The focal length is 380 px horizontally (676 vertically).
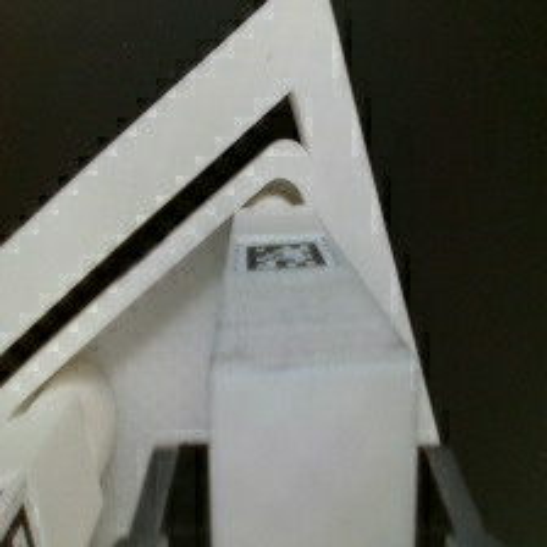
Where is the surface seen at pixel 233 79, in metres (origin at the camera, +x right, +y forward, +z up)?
(-0.017, 0.150, 0.041)

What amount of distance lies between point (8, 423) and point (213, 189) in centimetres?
9.7

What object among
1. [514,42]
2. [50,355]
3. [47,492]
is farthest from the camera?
[514,42]

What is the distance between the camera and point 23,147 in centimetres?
17.4

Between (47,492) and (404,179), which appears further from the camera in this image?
(404,179)

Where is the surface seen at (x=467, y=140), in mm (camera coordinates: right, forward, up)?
(91, 186, 35)

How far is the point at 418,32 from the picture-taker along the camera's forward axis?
7.05 inches

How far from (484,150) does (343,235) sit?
8.2 centimetres

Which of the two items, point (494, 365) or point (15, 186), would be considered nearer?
point (15, 186)

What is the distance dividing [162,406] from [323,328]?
14.3 centimetres

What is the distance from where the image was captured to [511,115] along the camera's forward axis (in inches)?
7.31

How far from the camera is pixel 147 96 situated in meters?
0.175

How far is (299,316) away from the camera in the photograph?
0.069m

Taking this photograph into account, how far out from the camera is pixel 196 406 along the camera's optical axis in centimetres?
19.0

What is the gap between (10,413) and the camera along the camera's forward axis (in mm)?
161

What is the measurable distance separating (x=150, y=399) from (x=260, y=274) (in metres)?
0.121

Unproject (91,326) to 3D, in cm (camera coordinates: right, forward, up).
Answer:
(-7.5, 15.6, -1.3)

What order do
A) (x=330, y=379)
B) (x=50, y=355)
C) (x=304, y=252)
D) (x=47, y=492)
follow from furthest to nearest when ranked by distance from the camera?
(x=50, y=355) > (x=47, y=492) > (x=304, y=252) > (x=330, y=379)

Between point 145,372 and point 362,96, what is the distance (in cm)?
12.7

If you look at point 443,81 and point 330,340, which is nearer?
point 330,340

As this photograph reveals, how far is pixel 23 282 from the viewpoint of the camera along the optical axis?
153mm

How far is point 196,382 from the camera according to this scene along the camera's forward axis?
18.9 centimetres

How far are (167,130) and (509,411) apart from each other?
7.34 inches
